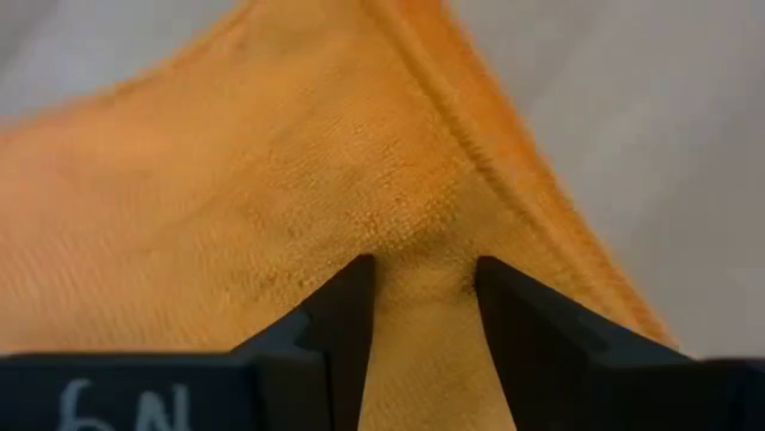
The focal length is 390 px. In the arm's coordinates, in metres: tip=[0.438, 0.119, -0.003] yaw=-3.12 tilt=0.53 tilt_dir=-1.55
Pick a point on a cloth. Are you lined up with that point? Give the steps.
Cloth: pixel (319, 143)
Going straight down, the gripper lands at: (420, 282)
Offset right in the image ≈ -0.030 m
Offset up in the image ≈ 0.041 m
Image right, in the arm's axes = (cos(yaw), sin(yaw)) = (cos(-3.12), sin(-3.12)) = (-1.000, -0.022)
Image up, in the arm's axes = (-sin(yaw), cos(yaw)) = (0.022, -1.000)
Move = offset right × image right + offset up × image up = -0.030 × (-1.000, -0.022) + 0.041 × (0.022, -1.000) = (0.031, -0.040) m
Target = tip + move = (0.438, 0.119) + (0.031, -0.040) = (0.469, 0.079) m
Distance to move = √(0.031² + (-0.040)²) = 0.051 m
Lined up (within 0.02 m)? 0.051 ≥ 0.02, so no
